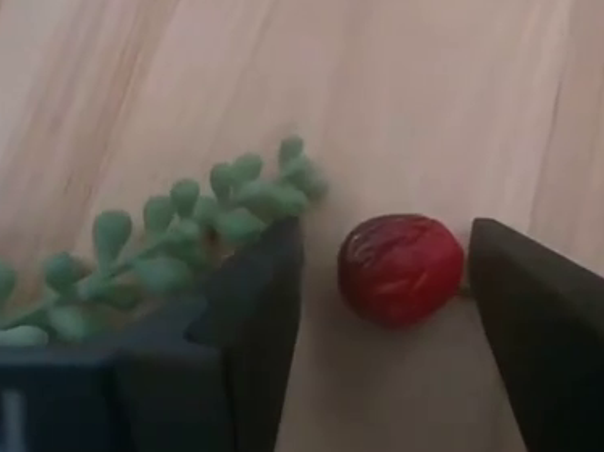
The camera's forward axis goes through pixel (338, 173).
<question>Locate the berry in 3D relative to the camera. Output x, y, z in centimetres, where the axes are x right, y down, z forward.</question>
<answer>(1.1, 1.7, 9.1)</answer>
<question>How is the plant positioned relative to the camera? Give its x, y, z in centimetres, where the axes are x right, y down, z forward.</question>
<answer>(-3.9, 1.5, 10.6)</answer>
